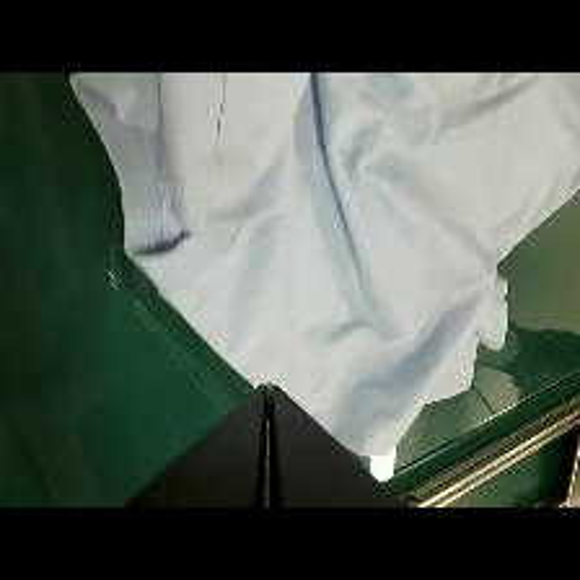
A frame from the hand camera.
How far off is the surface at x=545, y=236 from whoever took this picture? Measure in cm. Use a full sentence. The range from the camera to the surface at x=545, y=236 is 48.1 cm.
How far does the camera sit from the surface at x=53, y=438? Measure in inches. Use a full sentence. From the viewpoint of this photo, the surface at x=53, y=438 is 13.1 in away.
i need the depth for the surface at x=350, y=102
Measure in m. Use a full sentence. From where the picture was taken, the surface at x=350, y=102 is about 0.326 m away.
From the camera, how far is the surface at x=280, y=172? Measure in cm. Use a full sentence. The distance between the lens and the surface at x=280, y=172 is 32.1 cm.
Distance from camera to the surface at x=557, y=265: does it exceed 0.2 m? yes
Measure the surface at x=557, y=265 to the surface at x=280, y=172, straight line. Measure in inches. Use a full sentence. As the crow flies, the surface at x=557, y=265 to the surface at x=280, y=172 is 11.6 in.
